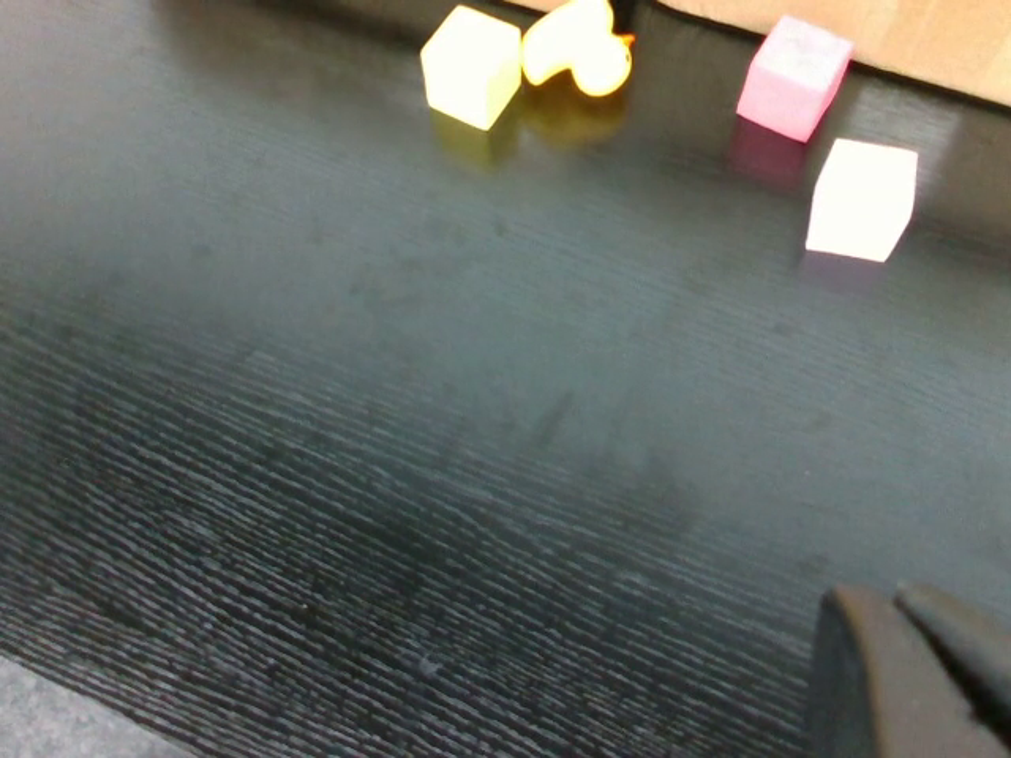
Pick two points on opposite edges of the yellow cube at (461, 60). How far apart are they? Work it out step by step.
Actual size ≈ 5.5 cm
Edges: (426, 45), (519, 87)
Size in pixels = √((519 − 426)² + (87 − 45)²) = 102 px
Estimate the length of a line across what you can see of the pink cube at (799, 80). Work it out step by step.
Actual size ≈ 4.2 cm
Edges: (754, 60), (833, 96)
Size in pixels = √((833 − 754)² + (96 − 60)²) = 87 px
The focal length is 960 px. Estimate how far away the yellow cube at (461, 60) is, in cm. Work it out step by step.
Depth = focal length × actual size ÷ size in pixels = 960 × 5.5 ÷ 102 = 51.8 cm
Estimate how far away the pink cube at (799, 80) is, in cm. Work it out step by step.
Depth = focal length × actual size ÷ size in pixels = 960 × 4.2 ÷ 87 = 46.3 cm
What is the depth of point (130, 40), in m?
0.513
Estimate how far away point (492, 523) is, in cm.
40.0
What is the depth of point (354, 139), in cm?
48.7
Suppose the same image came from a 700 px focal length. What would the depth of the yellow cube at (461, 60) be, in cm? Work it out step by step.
Depth = focal length × actual size ÷ size in pixels = 700 × 5.5 ÷ 102 = 37.7 cm
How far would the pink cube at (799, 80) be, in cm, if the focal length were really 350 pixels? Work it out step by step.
Depth = focal length × actual size ÷ size in pixels = 350 × 4.2 ÷ 87 = 16.9 cm
